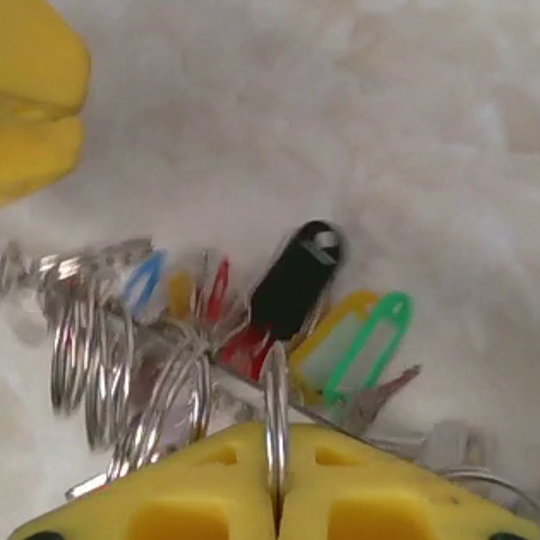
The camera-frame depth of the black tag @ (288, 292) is 10.0in.
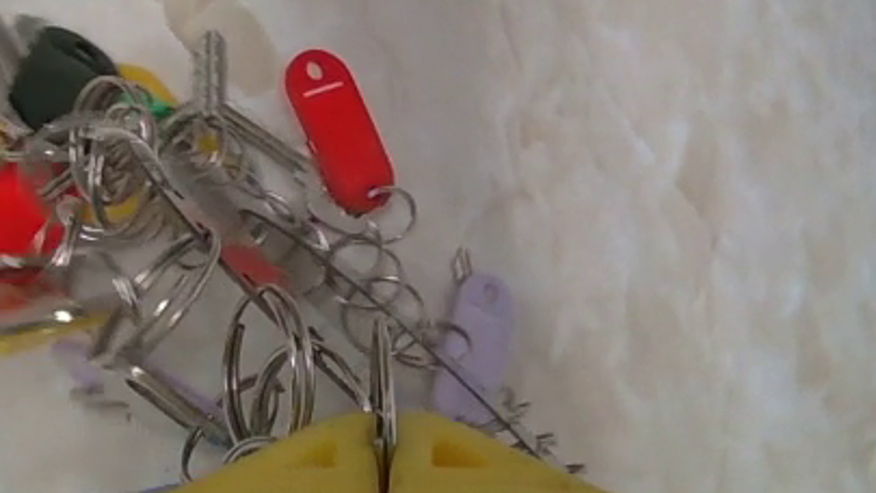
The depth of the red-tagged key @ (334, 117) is 9.4in.
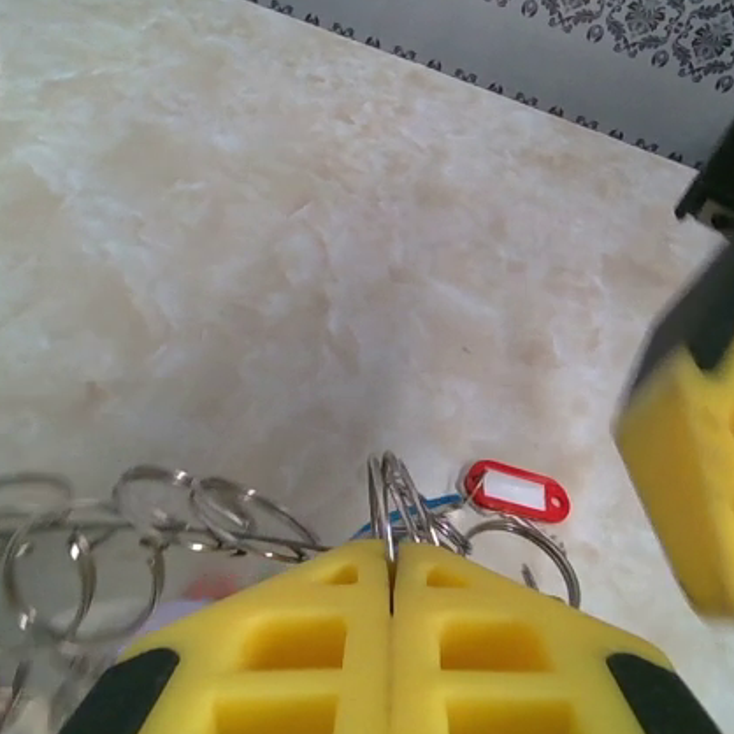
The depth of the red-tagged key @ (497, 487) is 11.8in.
